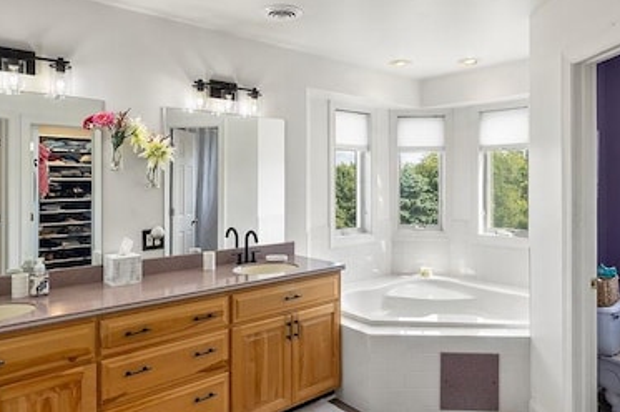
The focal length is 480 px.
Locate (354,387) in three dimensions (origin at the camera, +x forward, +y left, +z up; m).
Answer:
(3.23, -0.31, -1.21)

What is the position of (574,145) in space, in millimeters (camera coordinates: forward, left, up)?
(2409, -1379, 318)

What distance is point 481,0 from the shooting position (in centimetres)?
263

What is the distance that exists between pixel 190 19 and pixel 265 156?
1.09m

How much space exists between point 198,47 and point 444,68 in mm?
2275

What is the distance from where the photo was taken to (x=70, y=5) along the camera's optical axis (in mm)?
2676

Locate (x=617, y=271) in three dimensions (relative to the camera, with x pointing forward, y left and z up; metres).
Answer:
(3.44, -2.27, -0.48)

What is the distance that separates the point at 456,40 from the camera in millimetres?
3407

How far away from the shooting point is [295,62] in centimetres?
375

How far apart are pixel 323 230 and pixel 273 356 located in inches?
63.9

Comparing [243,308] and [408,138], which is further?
[408,138]

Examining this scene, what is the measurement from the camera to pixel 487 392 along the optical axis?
9.97 ft

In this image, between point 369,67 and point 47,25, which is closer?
point 47,25

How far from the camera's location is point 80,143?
276cm

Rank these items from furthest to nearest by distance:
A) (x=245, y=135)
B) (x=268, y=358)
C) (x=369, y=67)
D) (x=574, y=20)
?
1. (x=369, y=67)
2. (x=245, y=135)
3. (x=268, y=358)
4. (x=574, y=20)

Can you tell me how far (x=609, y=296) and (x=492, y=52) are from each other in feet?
6.54

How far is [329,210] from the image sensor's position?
14.6ft

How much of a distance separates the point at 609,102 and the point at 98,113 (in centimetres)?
350

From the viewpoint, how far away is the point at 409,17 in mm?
2943

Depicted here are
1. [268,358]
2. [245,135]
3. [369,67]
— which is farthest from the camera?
[369,67]

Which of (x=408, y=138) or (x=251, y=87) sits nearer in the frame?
(x=251, y=87)

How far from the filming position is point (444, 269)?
15.7 ft

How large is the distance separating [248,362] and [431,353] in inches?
45.2
